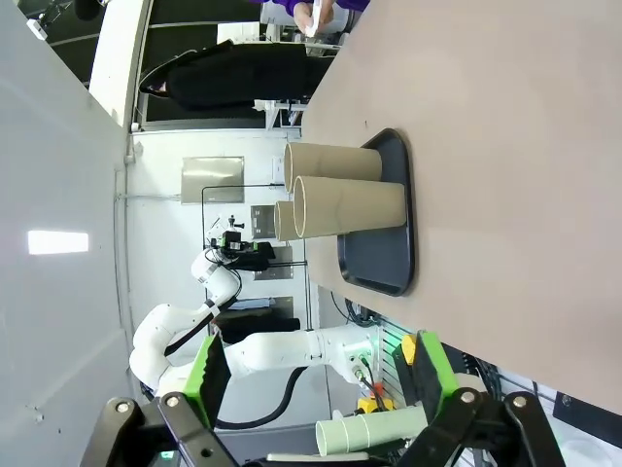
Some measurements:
the spot at (248, 103) depth value ... 2.6 m.
point-to-point distance the spot at (116, 319)–the spot at (248, 103) ... 2.8 m.
depth to the spot at (173, 254) ... 4.1 m.
the spot at (232, 181) camera distance ... 4.3 m.
estimated 3D distance, the spot at (232, 181) to the spot at (519, 204) ... 4.2 m.
